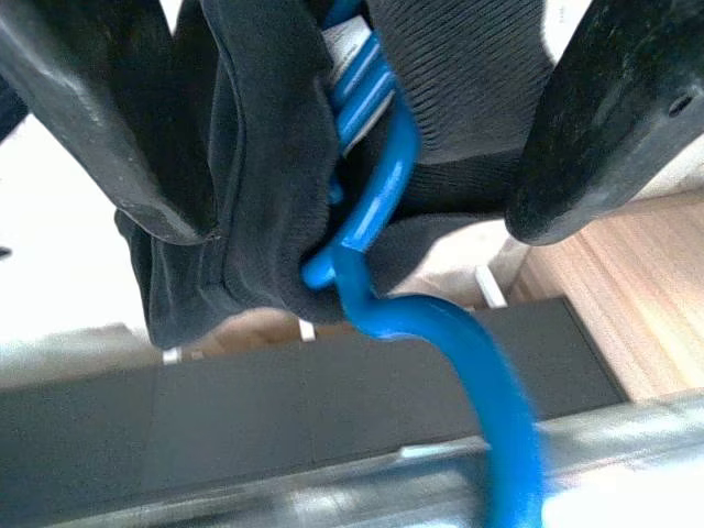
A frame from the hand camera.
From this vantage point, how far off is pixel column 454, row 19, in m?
0.083
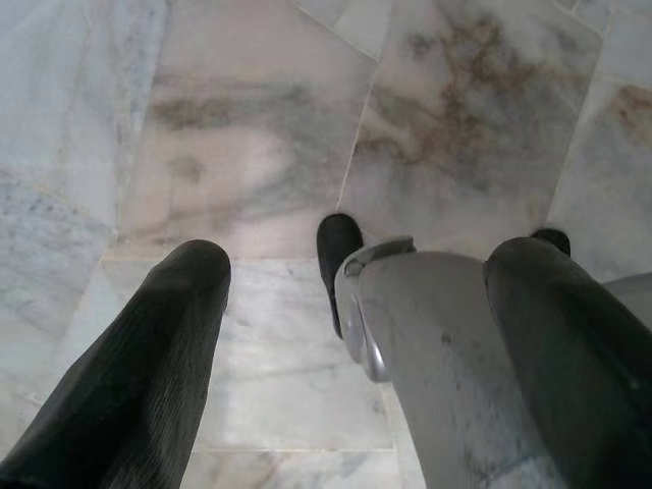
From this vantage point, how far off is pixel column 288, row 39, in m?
0.579
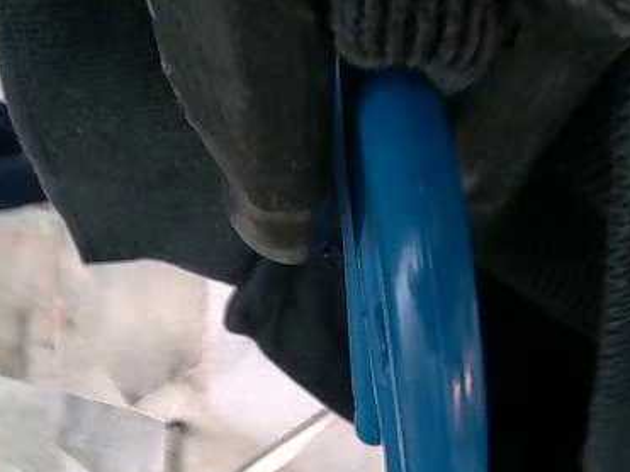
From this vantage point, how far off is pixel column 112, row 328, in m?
1.140
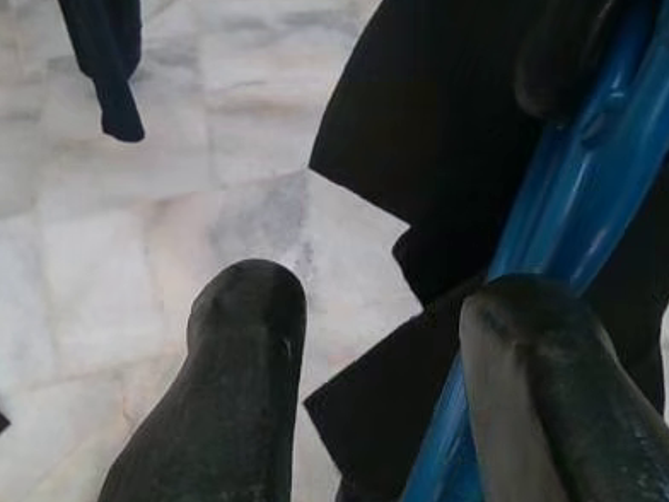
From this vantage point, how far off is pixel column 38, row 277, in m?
0.950
